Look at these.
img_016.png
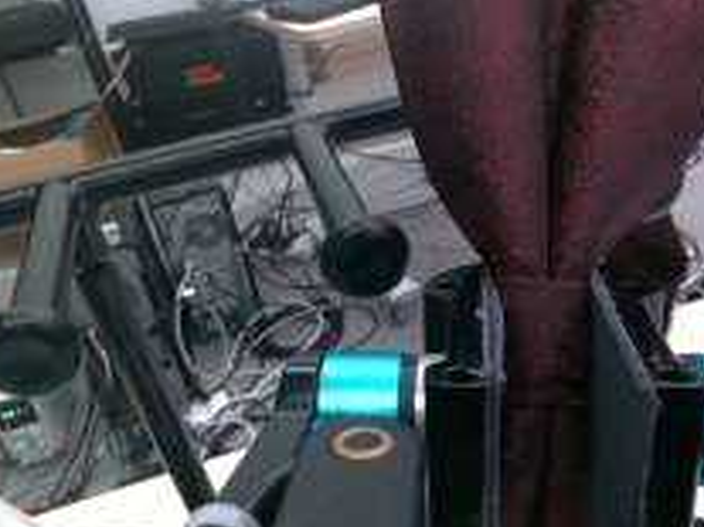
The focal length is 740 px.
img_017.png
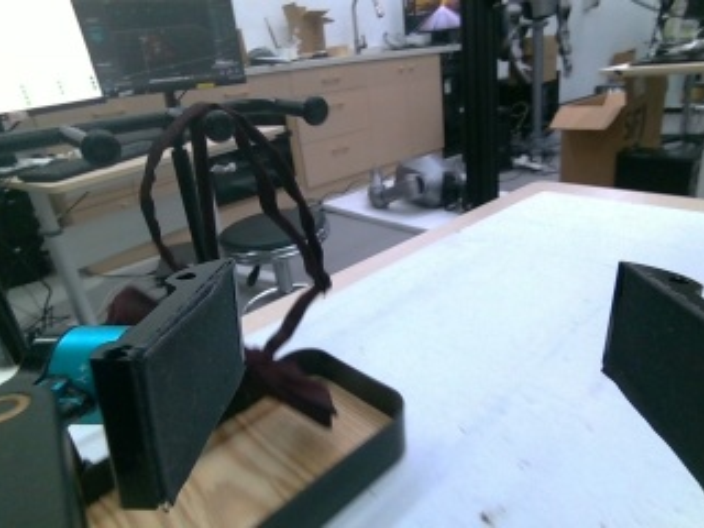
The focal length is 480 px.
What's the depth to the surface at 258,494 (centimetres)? 24.3
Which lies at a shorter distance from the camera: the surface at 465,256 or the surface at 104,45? surface at 465,256
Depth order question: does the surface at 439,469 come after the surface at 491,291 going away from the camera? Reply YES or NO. NO
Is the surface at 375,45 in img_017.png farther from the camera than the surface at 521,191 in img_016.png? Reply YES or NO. YES
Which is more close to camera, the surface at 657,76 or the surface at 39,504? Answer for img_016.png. surface at 657,76
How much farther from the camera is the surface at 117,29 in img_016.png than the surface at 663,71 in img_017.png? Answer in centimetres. 80.9
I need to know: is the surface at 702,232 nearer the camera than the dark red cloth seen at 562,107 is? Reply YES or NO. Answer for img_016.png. NO
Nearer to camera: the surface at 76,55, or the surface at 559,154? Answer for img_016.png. surface at 559,154
